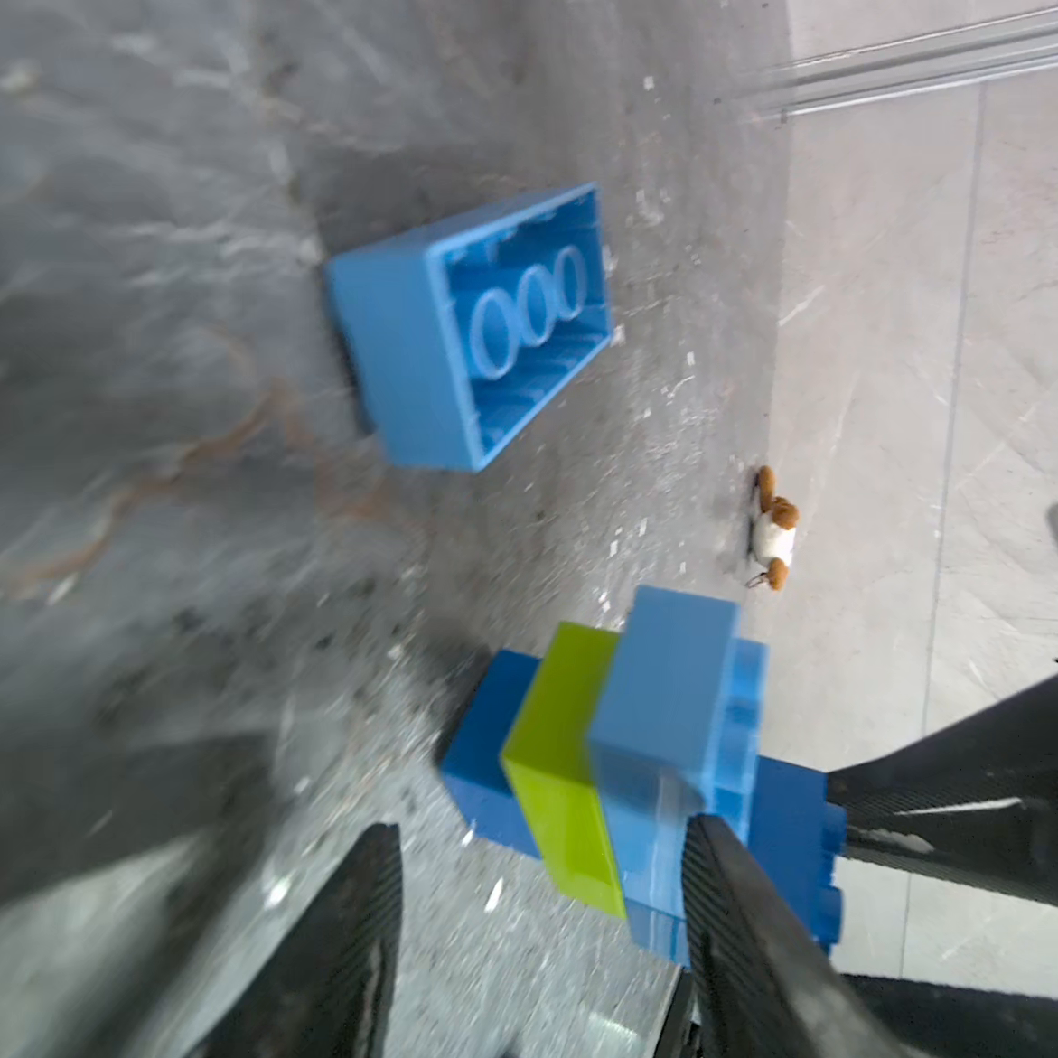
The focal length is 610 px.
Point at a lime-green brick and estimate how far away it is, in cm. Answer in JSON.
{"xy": [548, 765], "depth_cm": 11.7}
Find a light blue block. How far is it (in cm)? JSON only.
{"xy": [681, 702], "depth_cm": 10.9}
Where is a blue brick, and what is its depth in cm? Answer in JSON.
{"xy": [434, 348], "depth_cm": 8.8}
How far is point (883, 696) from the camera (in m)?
0.674
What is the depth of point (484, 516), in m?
0.143
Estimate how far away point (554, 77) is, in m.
0.156
